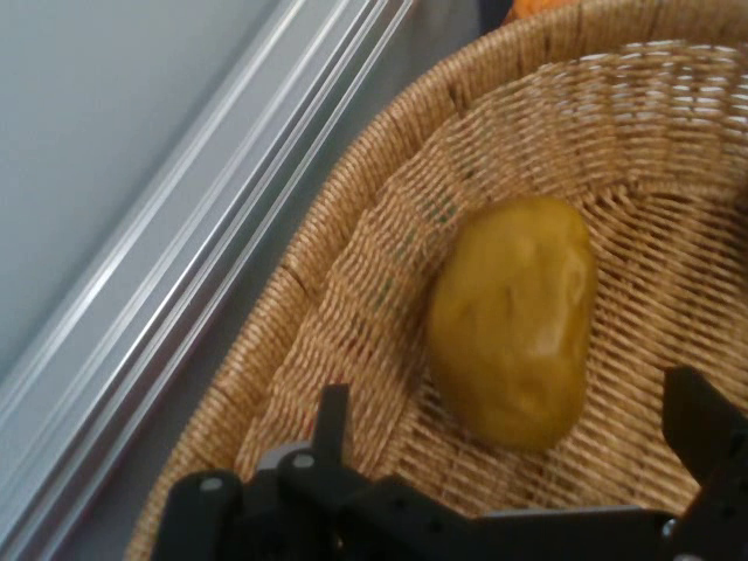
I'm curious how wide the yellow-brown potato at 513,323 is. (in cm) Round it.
The width of the yellow-brown potato at 513,323 is 6 cm.
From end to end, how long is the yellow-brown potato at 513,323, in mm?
In the real world, the longest dimension of the yellow-brown potato at 513,323 is about 91 mm.
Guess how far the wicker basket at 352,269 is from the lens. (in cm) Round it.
From the lens, the wicker basket at 352,269 is about 27 cm away.
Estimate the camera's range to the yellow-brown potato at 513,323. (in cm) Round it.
The estimated depth of the yellow-brown potato at 513,323 from the camera is 24 cm.
